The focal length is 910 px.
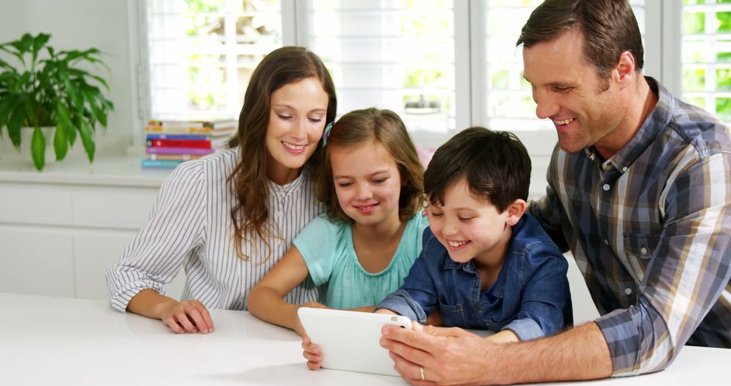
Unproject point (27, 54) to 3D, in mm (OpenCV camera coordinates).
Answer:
(-1379, -564, 3733)

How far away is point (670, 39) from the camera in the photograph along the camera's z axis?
2.79 meters

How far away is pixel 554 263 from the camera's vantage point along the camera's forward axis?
1.55 metres

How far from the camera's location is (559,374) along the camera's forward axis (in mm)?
1302

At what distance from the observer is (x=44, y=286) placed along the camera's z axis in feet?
10.8

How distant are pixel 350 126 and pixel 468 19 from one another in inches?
52.6

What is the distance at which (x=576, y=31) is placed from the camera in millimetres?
1508

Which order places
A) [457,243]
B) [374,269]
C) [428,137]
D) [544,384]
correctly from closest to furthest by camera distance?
1. [544,384]
2. [457,243]
3. [374,269]
4. [428,137]

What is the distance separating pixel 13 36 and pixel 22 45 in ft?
1.81

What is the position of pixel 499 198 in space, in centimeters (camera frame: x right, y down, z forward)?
(23, 1, 157)

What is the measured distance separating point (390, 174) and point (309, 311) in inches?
20.1

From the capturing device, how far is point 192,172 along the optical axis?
75.6 inches

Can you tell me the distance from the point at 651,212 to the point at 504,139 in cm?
28

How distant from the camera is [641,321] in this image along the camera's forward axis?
1.34 m

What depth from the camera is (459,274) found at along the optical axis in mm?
1610

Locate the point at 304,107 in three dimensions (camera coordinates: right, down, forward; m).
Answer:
(-0.12, -0.17, 1.85)

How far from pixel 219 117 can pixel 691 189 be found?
2.33m

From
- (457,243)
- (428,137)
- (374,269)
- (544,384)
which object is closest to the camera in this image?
(544,384)

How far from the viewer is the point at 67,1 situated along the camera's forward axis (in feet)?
11.9

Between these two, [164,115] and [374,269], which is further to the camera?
[164,115]

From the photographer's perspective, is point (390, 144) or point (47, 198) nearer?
point (390, 144)

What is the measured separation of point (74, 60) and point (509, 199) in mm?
2575

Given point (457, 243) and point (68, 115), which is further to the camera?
point (68, 115)
